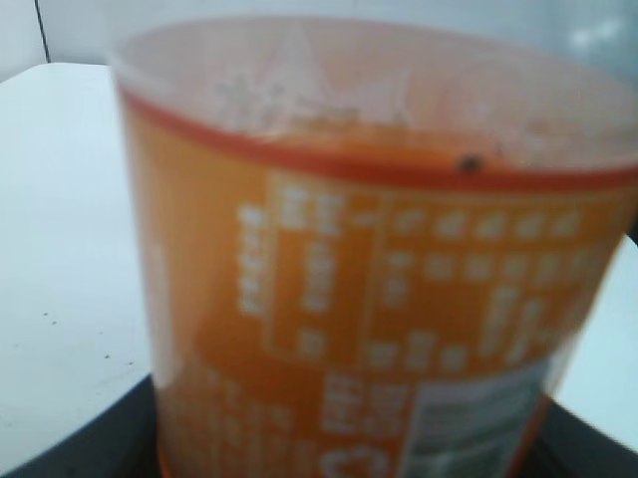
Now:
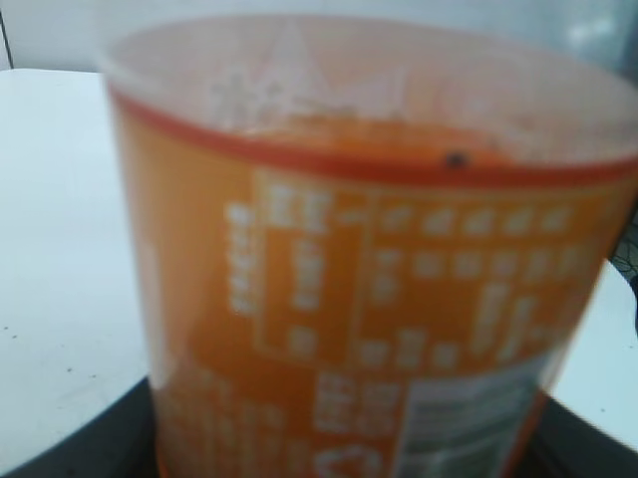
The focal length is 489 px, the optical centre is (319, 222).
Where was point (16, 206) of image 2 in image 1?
[55, 197]
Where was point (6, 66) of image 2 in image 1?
[43, 60]
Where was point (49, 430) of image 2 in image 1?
[87, 414]
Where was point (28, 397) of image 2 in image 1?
[67, 382]
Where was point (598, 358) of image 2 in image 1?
[636, 363]
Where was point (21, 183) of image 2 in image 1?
[60, 175]
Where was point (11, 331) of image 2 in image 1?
[51, 317]
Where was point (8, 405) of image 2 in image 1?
[48, 389]
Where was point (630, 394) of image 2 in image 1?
out of view
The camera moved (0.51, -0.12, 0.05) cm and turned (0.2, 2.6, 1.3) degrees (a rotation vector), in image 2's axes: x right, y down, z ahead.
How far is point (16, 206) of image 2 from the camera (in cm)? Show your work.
In image 1: (55, 197)
Lens distortion: small
Without the rotation = (55, 197) rotated by (-0.2, -2.6, -1.3) degrees = (25, 204)
Disparity in x = 25 - 16 = 9 px, too small to triangulate
Depth by eye ~ 32.3 cm
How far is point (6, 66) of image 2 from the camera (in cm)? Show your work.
In image 1: (43, 60)
Lens distortion: small
Without the rotation = (43, 60) rotated by (-0.2, -2.6, -1.3) degrees = (10, 64)
Disparity in x = 10 - 6 = 4 px, too small to triangulate
Depth by eye ~ 58.3 cm
